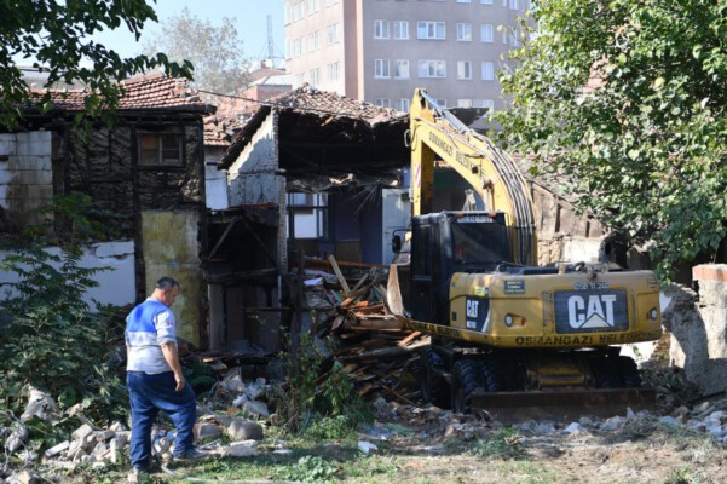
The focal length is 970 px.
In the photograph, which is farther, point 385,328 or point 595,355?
point 385,328

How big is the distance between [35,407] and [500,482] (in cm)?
509

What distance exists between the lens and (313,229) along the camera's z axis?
32.3 metres

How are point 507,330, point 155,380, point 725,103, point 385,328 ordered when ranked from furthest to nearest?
point 385,328, point 725,103, point 507,330, point 155,380

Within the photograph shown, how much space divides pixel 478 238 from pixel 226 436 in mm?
5220

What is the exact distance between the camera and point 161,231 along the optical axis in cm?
2136

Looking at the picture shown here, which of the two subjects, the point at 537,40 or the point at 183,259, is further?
the point at 183,259

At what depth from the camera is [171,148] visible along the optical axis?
21.5 m

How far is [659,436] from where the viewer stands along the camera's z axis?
10.8m

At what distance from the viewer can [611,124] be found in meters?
15.9

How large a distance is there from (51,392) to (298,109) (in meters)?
13.5

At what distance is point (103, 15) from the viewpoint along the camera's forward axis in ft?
39.1

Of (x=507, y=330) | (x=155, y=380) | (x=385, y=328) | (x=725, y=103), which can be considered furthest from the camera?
(x=385, y=328)

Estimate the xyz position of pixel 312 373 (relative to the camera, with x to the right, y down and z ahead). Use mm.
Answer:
(-612, 1580, 11703)

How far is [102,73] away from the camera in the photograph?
1252cm

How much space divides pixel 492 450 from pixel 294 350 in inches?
176

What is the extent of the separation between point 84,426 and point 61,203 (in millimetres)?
6687

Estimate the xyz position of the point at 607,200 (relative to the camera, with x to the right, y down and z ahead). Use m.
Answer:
(4.16, -0.71, 16.55)

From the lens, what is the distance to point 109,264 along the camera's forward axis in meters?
20.6

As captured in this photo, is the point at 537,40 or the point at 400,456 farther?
the point at 537,40

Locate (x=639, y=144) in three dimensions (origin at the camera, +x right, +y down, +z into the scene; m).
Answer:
(4.37, -1.54, 15.41)

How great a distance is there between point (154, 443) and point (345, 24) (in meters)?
55.6

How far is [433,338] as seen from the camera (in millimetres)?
15469
